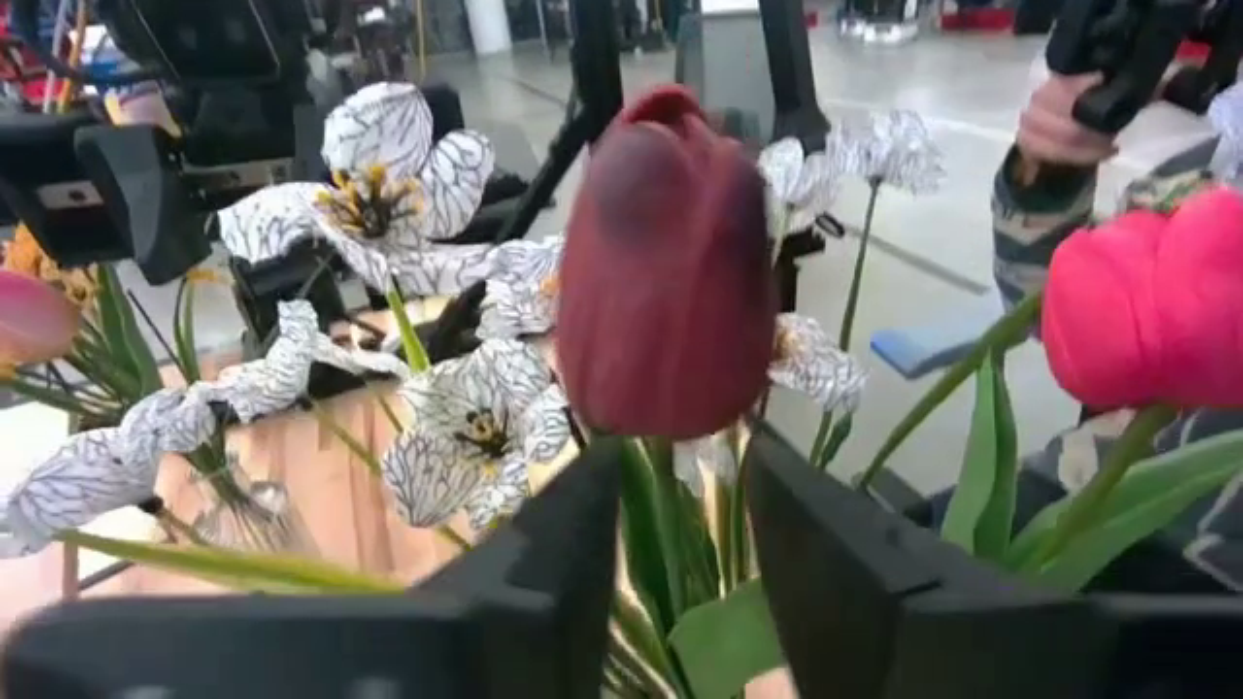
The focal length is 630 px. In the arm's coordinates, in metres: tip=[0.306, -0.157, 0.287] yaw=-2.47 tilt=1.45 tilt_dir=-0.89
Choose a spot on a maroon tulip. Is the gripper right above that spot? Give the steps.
Maroon tulip: pixel (665, 272)
Going straight down, the gripper lands at: (685, 464)
Offset right in the picture ≈ -0.001 m
Offset up in the picture ≈ 0.000 m
Picture right, in the arm's axes = (cos(yaw), sin(yaw)) = (cos(-2.47), sin(-2.47)) = (-0.783, -0.622)
Picture up, in the arm's axes = (-sin(yaw), cos(yaw)) = (0.622, -0.783)
Move = offset right × picture right + offset up × picture up = -0.001 × (-0.783, -0.622) + 0.000 × (0.622, -0.783) = (0.001, 0.001) m
Goal = tip + move = (0.306, -0.157) + (0.001, 0.001) = (0.307, -0.156) m
Distance to move = √(0.001² + 0.001²) = 0.001 m
Lined up (within 0.02 m)? 0.001 < 0.02, so yes
